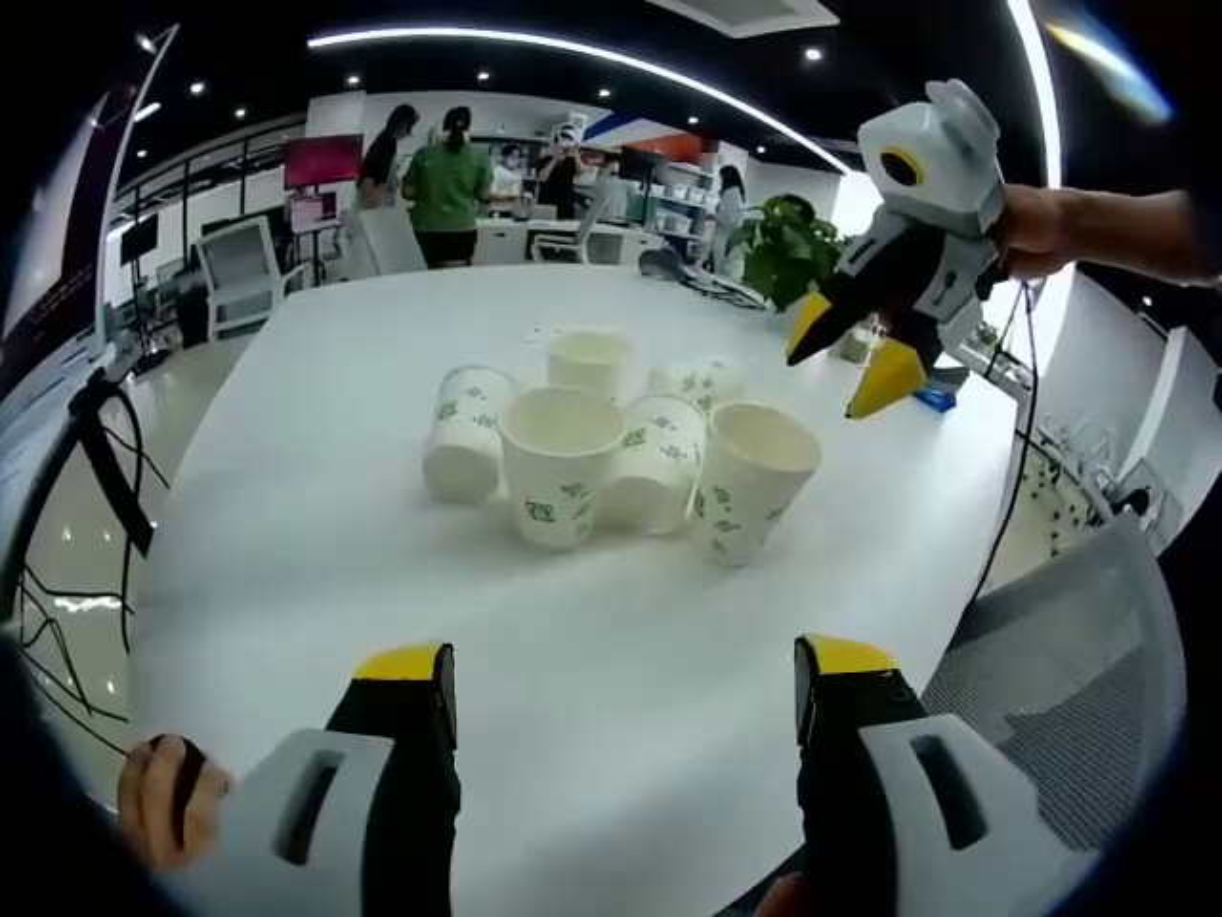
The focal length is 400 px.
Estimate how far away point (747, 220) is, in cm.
77.9
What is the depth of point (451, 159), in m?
1.676
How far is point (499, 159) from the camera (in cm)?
380.3
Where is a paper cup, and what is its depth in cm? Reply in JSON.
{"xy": [562, 434], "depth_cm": 24.3}
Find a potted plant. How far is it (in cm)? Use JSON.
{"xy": [791, 247], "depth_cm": 69.1}
